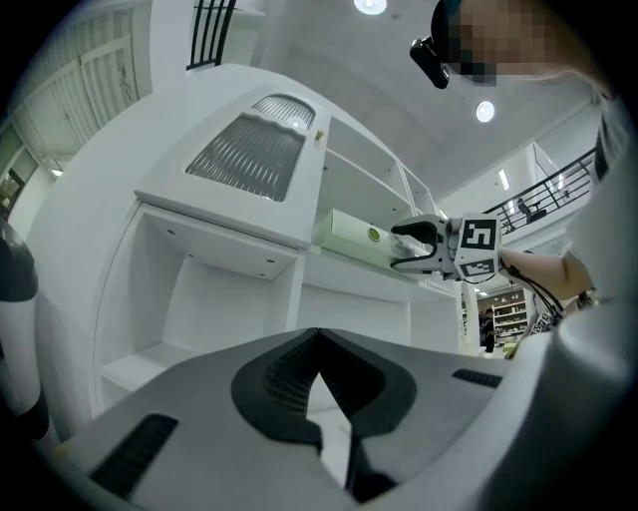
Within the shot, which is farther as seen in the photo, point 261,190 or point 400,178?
point 400,178

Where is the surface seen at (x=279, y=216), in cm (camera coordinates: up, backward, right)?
(6.1, -22.6, -6.1)

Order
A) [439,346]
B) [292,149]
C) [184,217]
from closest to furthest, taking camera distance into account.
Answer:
1. [184,217]
2. [292,149]
3. [439,346]

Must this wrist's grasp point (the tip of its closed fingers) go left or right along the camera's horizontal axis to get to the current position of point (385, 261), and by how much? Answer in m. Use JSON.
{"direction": "right", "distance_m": 0.128}

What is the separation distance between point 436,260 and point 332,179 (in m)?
0.390

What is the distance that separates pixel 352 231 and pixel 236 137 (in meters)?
0.308

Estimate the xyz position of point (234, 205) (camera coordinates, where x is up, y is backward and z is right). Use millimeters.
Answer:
(73, -197, -122)

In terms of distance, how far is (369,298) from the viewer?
1.935 feet

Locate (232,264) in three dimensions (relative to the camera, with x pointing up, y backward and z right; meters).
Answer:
(-0.023, -0.326, -0.203)

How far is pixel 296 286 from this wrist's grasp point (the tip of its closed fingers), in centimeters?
11.9

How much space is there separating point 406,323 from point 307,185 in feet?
2.486

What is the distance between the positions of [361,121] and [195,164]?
507.6 centimetres

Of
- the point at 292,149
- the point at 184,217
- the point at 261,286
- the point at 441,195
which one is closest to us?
the point at 184,217

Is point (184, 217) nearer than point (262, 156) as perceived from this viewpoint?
Yes

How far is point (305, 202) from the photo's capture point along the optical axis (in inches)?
10.19

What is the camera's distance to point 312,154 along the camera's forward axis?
12.43 inches

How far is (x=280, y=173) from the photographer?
0.852 feet

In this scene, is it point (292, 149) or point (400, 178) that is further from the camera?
point (400, 178)

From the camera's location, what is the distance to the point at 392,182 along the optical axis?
0.639m

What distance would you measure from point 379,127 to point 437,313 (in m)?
5.115

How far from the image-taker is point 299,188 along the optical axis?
26.3 cm

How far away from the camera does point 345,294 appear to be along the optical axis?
1.785ft

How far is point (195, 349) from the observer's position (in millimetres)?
283

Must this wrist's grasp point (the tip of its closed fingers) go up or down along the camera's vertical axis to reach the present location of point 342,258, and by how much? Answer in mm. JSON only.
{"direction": "up", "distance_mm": 47}

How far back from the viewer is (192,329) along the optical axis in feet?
0.972

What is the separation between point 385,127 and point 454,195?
3.264 metres

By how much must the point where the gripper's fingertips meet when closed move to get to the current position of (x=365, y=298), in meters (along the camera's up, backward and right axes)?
(-0.123, -0.470, 0.179)
